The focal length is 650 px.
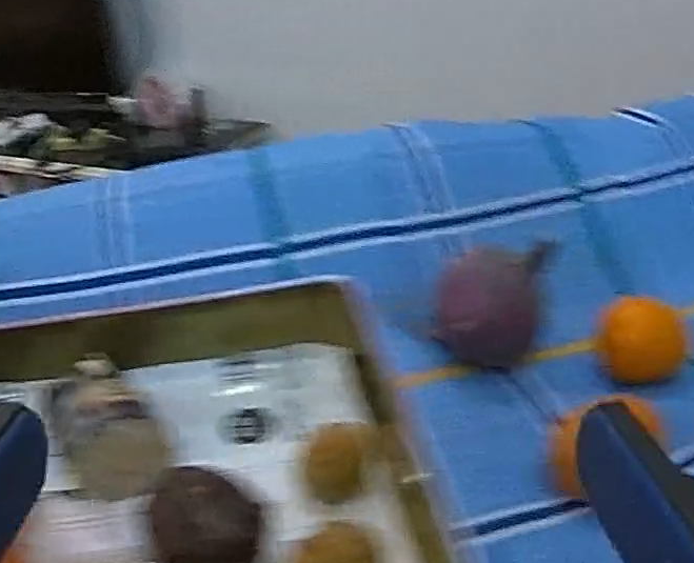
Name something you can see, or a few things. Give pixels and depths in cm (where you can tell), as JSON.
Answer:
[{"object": "pink tin box", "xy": [387, 403]}, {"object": "purple fruit", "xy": [487, 304], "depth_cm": 24.8}, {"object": "dark brown fruit", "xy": [207, 526], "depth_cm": 18.0}]

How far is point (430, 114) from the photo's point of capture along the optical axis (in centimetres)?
138.9

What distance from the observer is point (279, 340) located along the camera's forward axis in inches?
10.58

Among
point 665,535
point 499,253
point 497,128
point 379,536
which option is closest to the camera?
point 665,535

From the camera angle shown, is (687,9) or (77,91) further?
(77,91)

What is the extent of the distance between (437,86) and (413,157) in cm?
110.0

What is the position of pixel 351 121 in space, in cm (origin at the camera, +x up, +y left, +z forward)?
(37.5, -1.1, 148.2)

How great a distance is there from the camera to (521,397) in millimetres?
252

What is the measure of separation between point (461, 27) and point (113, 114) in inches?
35.27

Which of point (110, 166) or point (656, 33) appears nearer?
point (656, 33)

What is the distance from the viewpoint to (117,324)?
9.70 inches

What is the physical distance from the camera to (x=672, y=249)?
1.023ft

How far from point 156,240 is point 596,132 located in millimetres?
245

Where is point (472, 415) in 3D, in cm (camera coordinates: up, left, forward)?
(-5.3, -4.9, 24.7)

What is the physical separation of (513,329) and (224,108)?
4.866 feet

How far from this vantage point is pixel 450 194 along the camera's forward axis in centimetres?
31.4

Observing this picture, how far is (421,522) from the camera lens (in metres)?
0.177

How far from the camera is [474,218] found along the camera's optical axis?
310 mm
